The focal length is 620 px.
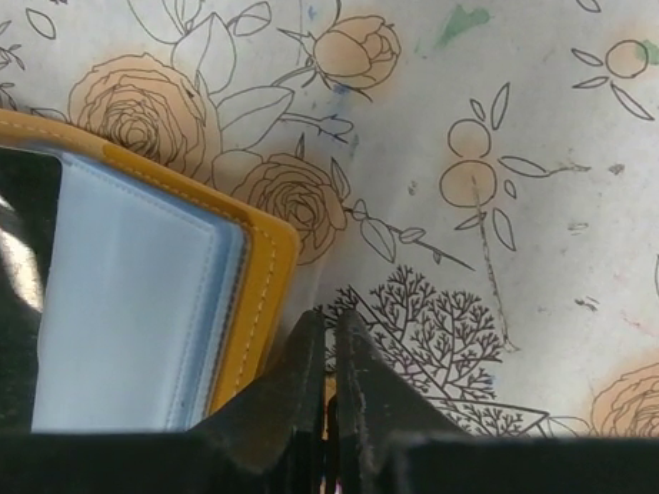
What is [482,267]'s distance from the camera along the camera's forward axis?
0.14 meters

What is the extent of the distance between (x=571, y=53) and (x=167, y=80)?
0.300ft

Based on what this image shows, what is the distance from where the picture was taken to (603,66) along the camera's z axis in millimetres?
131

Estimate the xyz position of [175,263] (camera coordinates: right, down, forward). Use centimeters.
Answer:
(-3.4, 0.4, 13.5)

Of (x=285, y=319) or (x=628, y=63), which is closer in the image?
(x=628, y=63)

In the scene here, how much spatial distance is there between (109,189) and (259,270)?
3.9cm

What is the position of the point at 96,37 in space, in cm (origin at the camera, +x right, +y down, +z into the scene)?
(-5.6, -5.0, 14.8)

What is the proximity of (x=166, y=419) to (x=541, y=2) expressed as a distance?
4.95 inches

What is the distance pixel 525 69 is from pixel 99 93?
0.10 m

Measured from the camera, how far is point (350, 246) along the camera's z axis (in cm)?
14.8

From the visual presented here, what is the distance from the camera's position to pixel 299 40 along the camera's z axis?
14.0cm

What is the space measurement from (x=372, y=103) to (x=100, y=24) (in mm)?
68

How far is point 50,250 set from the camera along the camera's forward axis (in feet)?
0.47

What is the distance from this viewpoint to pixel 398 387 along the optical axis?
9.5 centimetres

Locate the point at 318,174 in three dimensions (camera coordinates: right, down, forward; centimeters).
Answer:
(-0.3, -1.7, 14.6)

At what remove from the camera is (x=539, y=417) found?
15.0 centimetres

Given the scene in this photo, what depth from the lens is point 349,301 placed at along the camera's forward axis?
0.497 feet

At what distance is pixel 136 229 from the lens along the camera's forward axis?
0.14 meters
